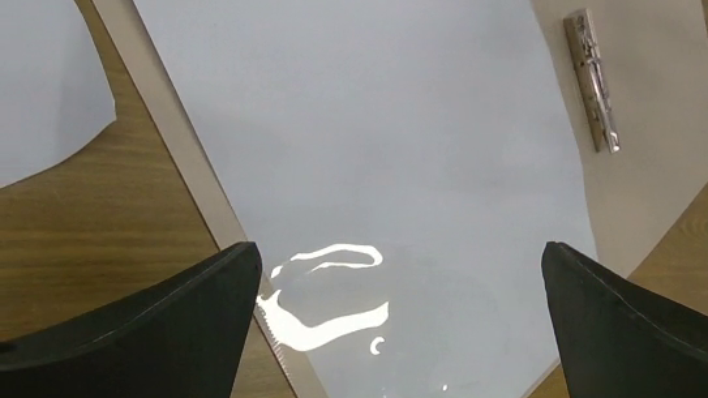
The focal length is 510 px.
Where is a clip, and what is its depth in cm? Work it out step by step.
Pixel: (593, 81)
Edges: (574, 12), (606, 148)
Size in the image = sqrt((606 - 574)^2 + (148 - 12)^2) = 140 px
True size: about 9.9 cm
Depth = focal length * true size / size in the image = 510 * 9.9 / 140 = 36.1 cm
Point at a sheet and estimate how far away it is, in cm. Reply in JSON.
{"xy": [378, 133], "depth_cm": 24.6}
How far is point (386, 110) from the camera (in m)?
0.249
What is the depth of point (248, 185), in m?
0.206
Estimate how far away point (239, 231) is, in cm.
20.4
